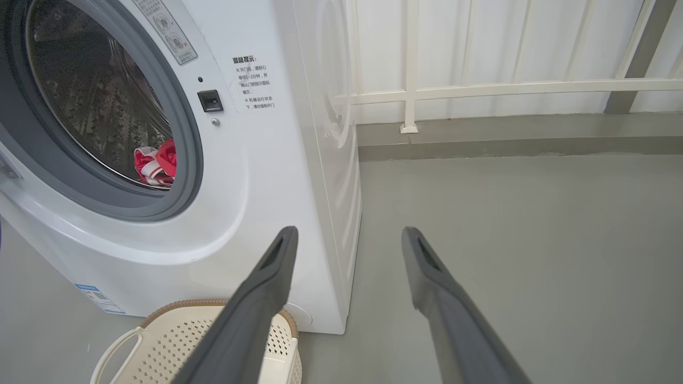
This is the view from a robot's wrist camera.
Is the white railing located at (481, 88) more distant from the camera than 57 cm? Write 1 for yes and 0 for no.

1

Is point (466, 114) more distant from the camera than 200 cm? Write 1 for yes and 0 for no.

0

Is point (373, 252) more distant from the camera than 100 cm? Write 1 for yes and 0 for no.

0

